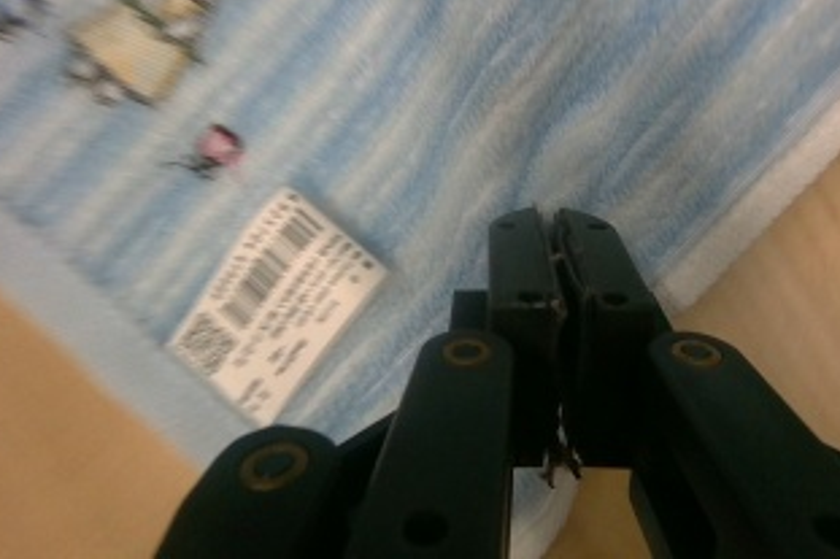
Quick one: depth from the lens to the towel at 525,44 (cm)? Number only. 11.1
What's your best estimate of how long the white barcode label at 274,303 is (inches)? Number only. 1.5
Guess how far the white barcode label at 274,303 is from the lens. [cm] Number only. 10.8
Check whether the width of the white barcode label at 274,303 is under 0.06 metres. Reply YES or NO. YES.
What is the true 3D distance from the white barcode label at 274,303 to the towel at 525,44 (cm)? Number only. 6.8
